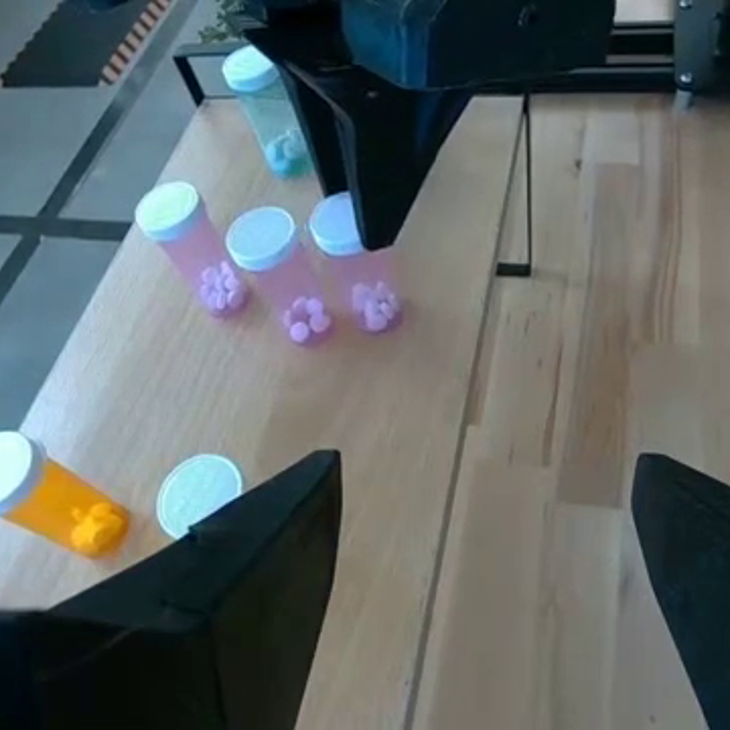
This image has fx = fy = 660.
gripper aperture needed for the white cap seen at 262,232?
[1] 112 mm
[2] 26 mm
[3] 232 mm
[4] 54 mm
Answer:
2
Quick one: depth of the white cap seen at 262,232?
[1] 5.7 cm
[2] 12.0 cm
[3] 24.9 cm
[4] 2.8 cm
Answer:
3
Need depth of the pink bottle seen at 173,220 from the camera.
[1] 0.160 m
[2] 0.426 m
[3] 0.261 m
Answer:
3
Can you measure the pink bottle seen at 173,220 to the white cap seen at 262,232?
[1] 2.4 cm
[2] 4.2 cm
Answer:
2
